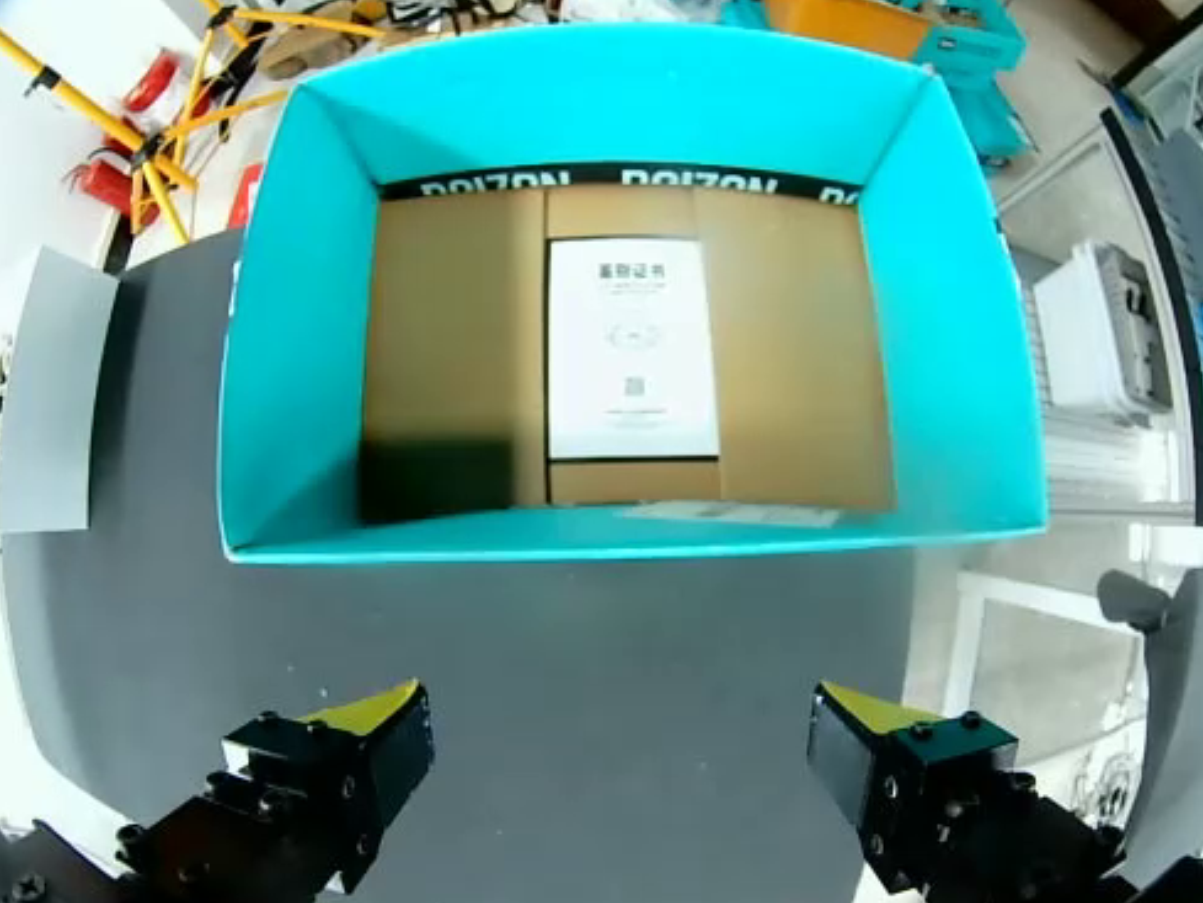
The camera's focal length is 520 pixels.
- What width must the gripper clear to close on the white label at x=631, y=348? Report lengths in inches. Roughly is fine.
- 4 inches
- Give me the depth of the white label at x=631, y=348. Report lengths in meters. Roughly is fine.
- 0.35 meters
